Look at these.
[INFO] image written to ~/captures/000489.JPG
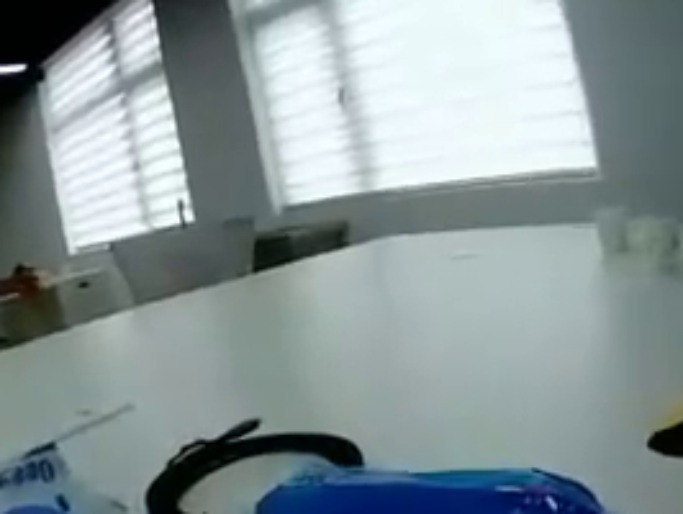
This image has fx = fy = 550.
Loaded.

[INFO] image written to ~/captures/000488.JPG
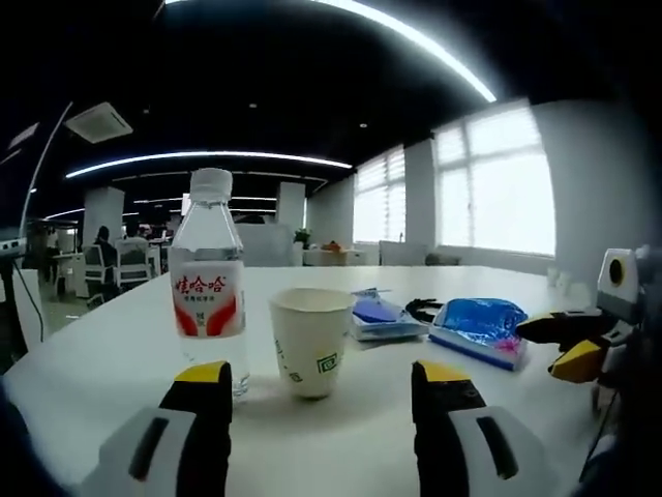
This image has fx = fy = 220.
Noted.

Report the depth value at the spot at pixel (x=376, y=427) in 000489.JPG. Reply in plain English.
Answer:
In camera coordinates, the spot at pixel (x=376, y=427) in 000489.JPG has a depth of 347 mm.
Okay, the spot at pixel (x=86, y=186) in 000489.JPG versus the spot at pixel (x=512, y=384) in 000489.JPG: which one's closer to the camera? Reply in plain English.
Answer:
Between the spot at pixel (x=86, y=186) in 000489.JPG and the spot at pixel (x=512, y=384) in 000489.JPG, the one closer to the camera is the spot at pixel (x=512, y=384) in 000489.JPG.
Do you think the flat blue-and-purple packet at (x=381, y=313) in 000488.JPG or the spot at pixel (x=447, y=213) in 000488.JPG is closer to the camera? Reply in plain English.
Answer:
Of the flat blue-and-purple packet at (x=381, y=313) in 000488.JPG and the spot at pixel (x=447, y=213) in 000488.JPG, nearest the camera position is the flat blue-and-purple packet at (x=381, y=313) in 000488.JPG.
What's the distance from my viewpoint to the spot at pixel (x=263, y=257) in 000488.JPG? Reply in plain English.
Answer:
The range from the camera to the spot at pixel (x=263, y=257) in 000488.JPG is 1362 mm.
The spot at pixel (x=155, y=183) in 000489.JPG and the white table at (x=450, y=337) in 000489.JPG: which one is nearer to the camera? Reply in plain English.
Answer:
Between the spot at pixel (x=155, y=183) in 000489.JPG and the white table at (x=450, y=337) in 000489.JPG, the lens is nearest to the white table at (x=450, y=337) in 000489.JPG.
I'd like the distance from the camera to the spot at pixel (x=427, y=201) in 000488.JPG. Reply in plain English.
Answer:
The spot at pixel (x=427, y=201) in 000488.JPG is at a depth of 2736 mm.
